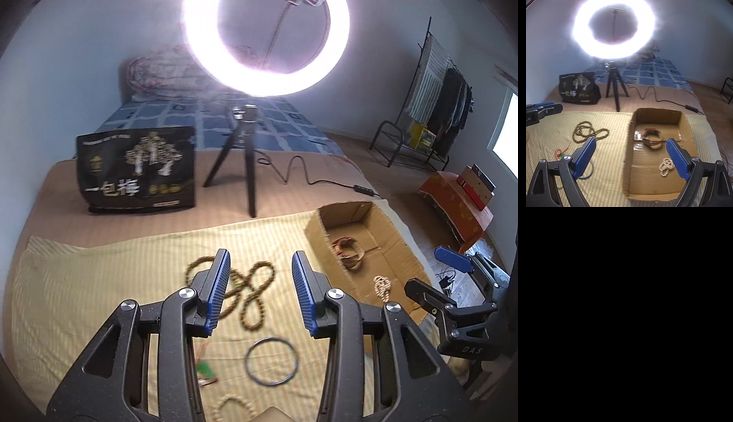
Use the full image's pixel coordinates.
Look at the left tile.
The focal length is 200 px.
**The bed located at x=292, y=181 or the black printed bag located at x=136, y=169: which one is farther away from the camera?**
I think the bed.

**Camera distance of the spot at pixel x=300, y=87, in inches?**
Looks like 11.3 inches.

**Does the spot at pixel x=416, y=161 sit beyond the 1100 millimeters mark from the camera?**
Yes

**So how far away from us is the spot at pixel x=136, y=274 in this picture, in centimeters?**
The depth is 24.5 centimeters.

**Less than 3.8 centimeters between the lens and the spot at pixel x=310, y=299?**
No

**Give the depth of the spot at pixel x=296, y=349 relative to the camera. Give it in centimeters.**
About 21.5 centimeters.

